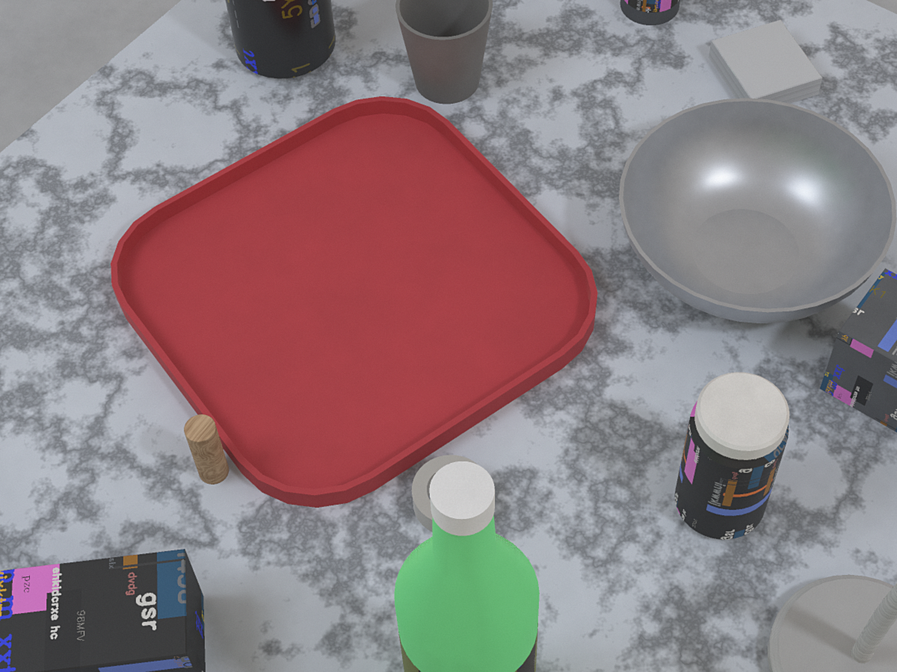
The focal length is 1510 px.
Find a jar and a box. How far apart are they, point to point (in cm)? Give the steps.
Jar: pixel (732, 455), depth ≈ 91.1 cm
Box: pixel (765, 64), depth ≈ 121.6 cm
Difference across the image ≈ 30.3 cm
Depth difference = 121.6 - 91.1 = 30.5 cm
Total distance = √(difference across the image² + depth difference²) = √(30.3² + 30.5²) = 43.0 cm
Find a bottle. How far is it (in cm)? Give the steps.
Position in the image: (466, 585)
Edge pixels: (402, 566), (531, 566)
Size in the image = 531 - 402 = 129 px
Physical size ≈ 6.7 cm
Depth = focal length · physical size / size in the image = 1510 · 6.7 / 129 = 78.4 cm
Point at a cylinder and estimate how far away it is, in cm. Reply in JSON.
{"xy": [206, 449], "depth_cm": 99.9}
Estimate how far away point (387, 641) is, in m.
0.972
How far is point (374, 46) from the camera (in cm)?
126.8
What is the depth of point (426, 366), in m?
1.085
